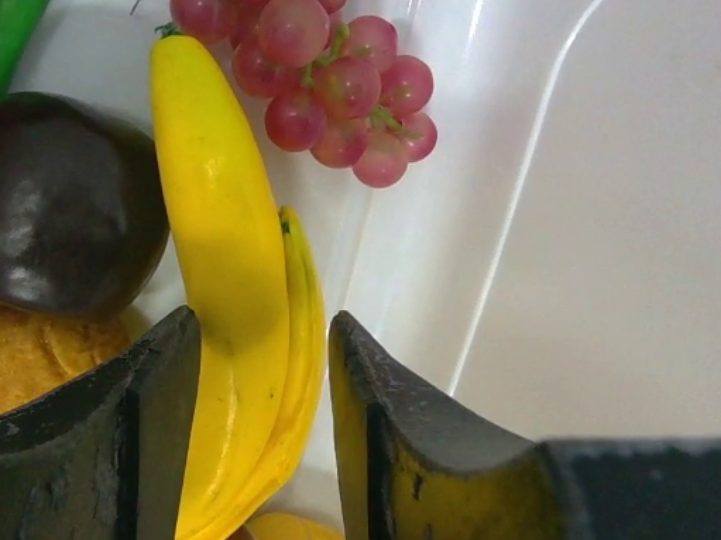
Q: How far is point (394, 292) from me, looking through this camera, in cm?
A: 23.9 centimetres
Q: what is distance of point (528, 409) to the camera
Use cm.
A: 19.8 centimetres
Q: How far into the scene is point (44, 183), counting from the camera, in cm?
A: 13.9 centimetres
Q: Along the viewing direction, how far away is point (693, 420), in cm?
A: 14.7 centimetres
